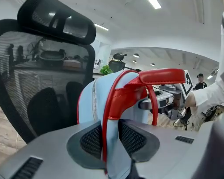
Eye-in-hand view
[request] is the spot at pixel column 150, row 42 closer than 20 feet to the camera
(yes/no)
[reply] yes
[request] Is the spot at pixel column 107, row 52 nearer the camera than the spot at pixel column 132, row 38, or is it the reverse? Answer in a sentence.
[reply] Between the spot at pixel column 132, row 38 and the spot at pixel column 107, row 52, the nearer to the camera turns out to be the spot at pixel column 132, row 38.
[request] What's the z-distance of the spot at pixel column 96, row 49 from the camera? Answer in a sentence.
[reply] The camera sees the spot at pixel column 96, row 49 at a depth of 14.5 feet.
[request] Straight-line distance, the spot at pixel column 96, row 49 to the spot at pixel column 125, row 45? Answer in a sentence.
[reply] A straight line from the spot at pixel column 96, row 49 to the spot at pixel column 125, row 45 would be 7.0 feet long.
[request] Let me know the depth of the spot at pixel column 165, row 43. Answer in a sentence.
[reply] The depth of the spot at pixel column 165, row 43 is 6.1 feet.
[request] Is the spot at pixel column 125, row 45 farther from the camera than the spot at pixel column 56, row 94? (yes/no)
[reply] yes
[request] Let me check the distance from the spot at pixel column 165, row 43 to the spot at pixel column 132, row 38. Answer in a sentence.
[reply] The straight-line distance between the spot at pixel column 165, row 43 and the spot at pixel column 132, row 38 is 6.4 feet.
